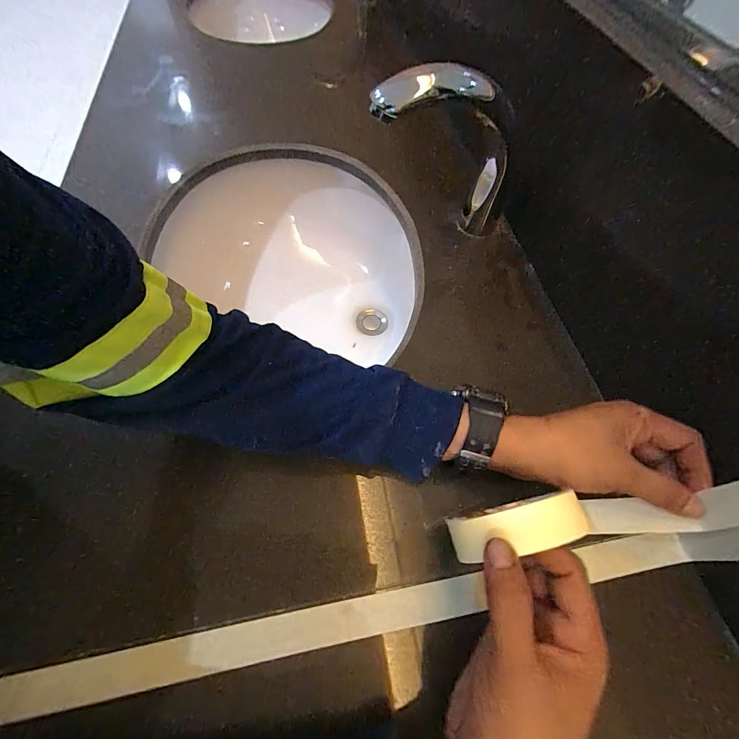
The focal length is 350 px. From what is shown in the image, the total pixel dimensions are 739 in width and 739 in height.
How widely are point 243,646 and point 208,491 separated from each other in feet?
0.37

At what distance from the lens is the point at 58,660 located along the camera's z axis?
0.23 metres

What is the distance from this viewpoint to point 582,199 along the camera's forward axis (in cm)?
39.6

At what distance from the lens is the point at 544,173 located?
1.269 feet

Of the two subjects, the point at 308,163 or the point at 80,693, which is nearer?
the point at 80,693

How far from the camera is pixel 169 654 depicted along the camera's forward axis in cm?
23.9

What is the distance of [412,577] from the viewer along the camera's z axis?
26.7 centimetres

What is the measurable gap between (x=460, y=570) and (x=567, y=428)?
13.6 centimetres

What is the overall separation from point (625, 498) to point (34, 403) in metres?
0.42

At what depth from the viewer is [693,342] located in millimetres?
406

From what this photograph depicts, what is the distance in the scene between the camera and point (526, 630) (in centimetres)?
17.3

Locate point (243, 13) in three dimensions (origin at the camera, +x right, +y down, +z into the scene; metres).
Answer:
(-0.340, -0.962, 0.941)

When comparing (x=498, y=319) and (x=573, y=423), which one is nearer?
(x=573, y=423)

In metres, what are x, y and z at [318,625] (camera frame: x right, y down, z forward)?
(-0.037, 0.184, 0.251)

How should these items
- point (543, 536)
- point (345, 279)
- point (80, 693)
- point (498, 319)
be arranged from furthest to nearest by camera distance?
point (345, 279), point (498, 319), point (80, 693), point (543, 536)

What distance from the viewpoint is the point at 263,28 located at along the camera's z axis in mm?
945

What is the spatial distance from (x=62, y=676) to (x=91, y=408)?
17.8 cm

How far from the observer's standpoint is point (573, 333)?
1.612 feet

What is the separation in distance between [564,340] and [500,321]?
3.63 inches

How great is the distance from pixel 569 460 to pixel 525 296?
32.5cm

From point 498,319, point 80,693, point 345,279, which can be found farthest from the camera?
point 345,279

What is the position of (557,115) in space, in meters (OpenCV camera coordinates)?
(0.180, -0.244, 0.335)
